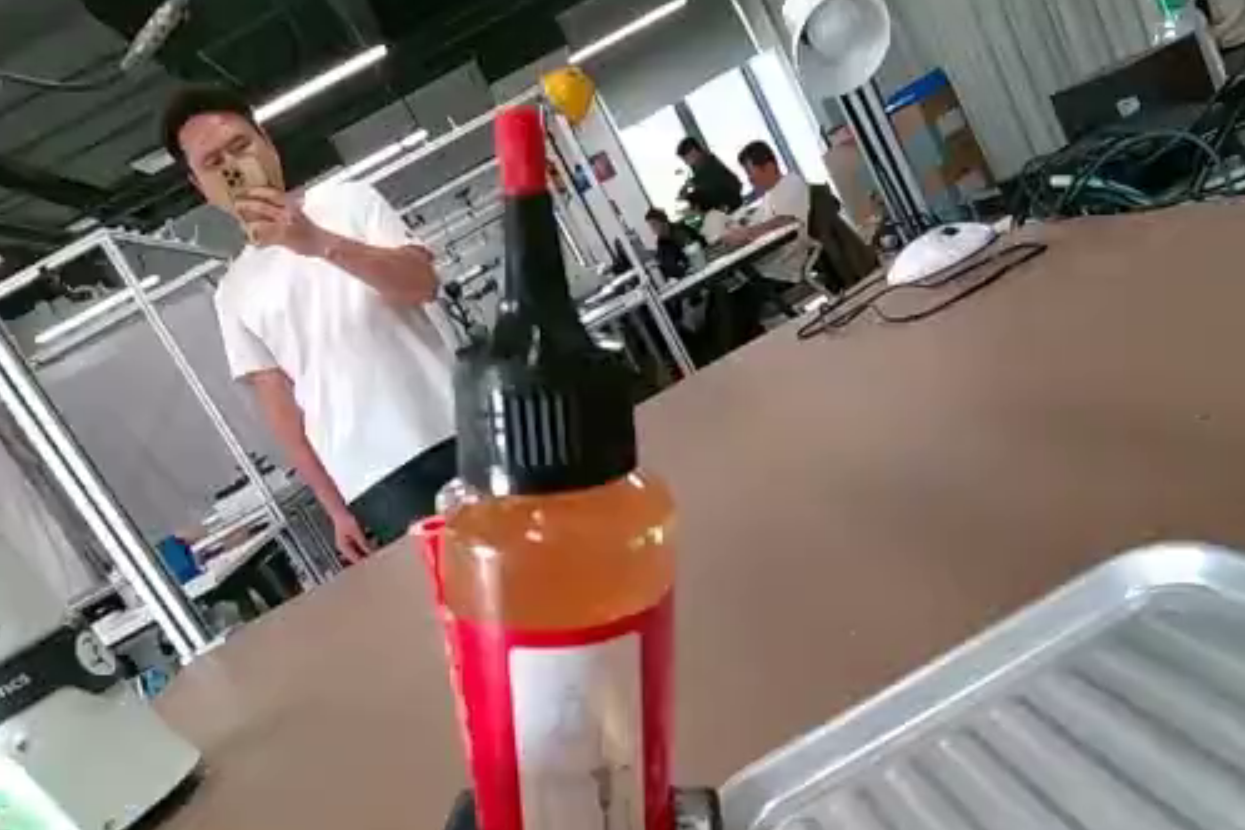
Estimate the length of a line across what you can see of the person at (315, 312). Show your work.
Actual size ≈ 49.4 cm
Edge pixels: (223, 339), (439, 277)
Apparent size = √((439 - 223)² + (339 - 277)²) = 225 px
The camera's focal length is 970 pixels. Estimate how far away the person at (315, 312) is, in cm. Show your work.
Distance from the camera = focal length · actual size / apparent size = 970 · 49.4 / 225 = 213.0 cm
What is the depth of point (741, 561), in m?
0.576
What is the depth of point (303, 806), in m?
0.562
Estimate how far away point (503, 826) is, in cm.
12.5
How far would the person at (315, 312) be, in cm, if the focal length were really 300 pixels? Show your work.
Distance from the camera = focal length · actual size / apparent size = 300 · 49.4 / 225 = 65.9 cm
